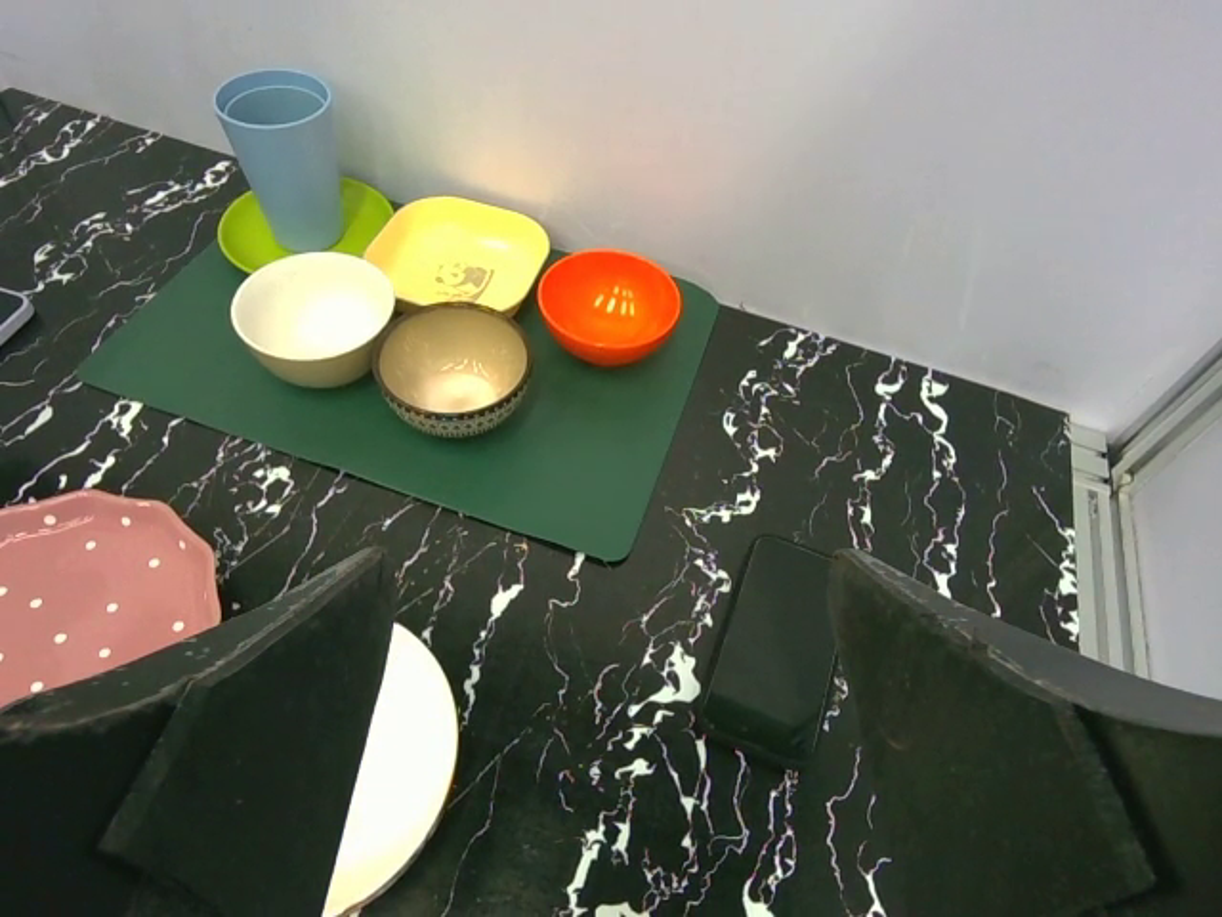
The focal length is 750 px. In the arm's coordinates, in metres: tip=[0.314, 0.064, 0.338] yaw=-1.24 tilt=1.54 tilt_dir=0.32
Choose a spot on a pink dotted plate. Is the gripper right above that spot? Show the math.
Pink dotted plate: at (107, 581)
Going straight down, the gripper lands at: (554, 873)
Error right in the picture ≈ -0.287 m
Error up in the picture ≈ 0.156 m
Picture right, in the arm's axes = (cos(yaw), sin(yaw)) = (cos(-1.24), sin(-1.24)) = (0.325, -0.946)
Picture up, in the arm's axes = (-sin(yaw), cos(yaw)) = (0.946, 0.325)
Move = error right * picture right + error up * picture up = -0.287 * (0.325, -0.946) + 0.156 * (0.946, 0.325) = (0.054, 0.322) m
New position = tip + move = (0.314, 0.064) + (0.054, 0.322) = (0.368, 0.386) m
Length of the move = sqrt(0.054^2 + 0.322^2) = 0.326 m
Lined up (within 0.02 m)? 0.326 >= 0.02, so no
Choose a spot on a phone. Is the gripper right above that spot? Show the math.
Phone: at (760, 702)
Going straight down, the gripper lands at: (554, 873)
Error right in the picture ≈ 0.122 m
Error up in the picture ≈ 0.093 m
Picture right, in the arm's axes = (cos(yaw), sin(yaw)) = (cos(-1.24), sin(-1.24)) = (0.325, -0.946)
Picture up, in the arm's axes = (-sin(yaw), cos(yaw)) = (0.946, 0.325)
Move = error right * picture right + error up * picture up = 0.122 * (0.325, -0.946) + 0.093 * (0.946, 0.325) = (0.128, -0.085) m
New position = tip + move = (0.314, 0.064) + (0.128, -0.085) = (0.442, -0.021) m
Length of the move = sqrt(0.128^2 + (-0.085)^2) = 0.154 m
Lined up (within 0.02 m)? 0.154 >= 0.02, so no
